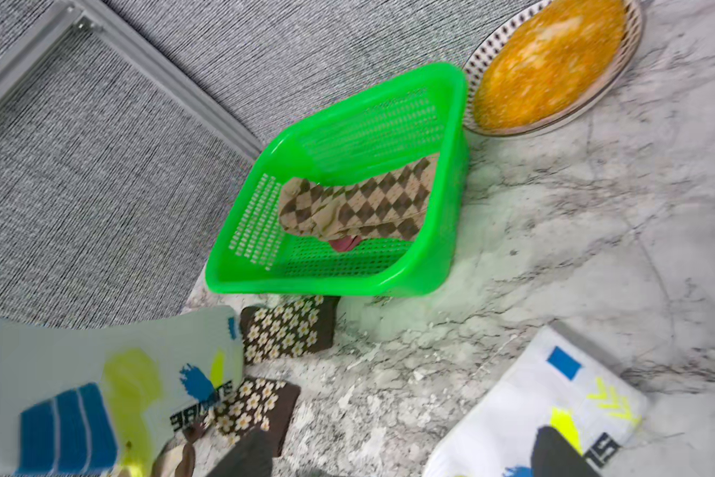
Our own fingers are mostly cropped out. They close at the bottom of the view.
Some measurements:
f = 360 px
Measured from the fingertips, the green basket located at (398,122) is 43.6 cm away.
